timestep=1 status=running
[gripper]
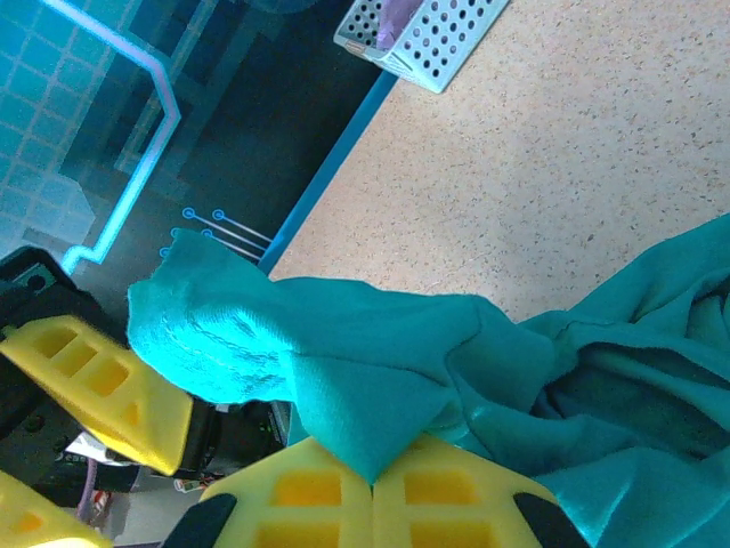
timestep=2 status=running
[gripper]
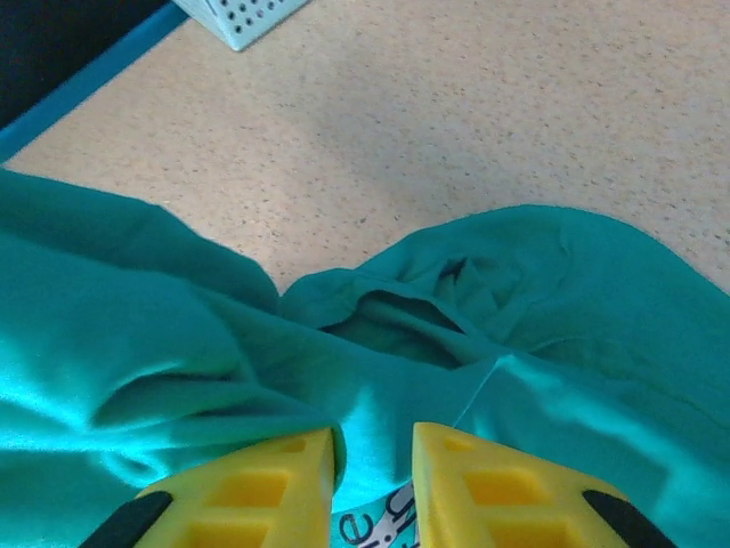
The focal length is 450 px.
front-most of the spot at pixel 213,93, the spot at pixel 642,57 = the spot at pixel 642,57
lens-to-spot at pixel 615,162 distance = 0.34 metres
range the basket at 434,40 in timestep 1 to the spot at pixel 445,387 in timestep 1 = 0.47 metres
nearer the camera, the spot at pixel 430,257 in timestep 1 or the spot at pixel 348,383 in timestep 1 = the spot at pixel 348,383 in timestep 1
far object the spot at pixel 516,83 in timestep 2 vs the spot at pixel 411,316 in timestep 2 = the spot at pixel 516,83 in timestep 2
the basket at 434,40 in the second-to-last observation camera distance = 0.47 metres
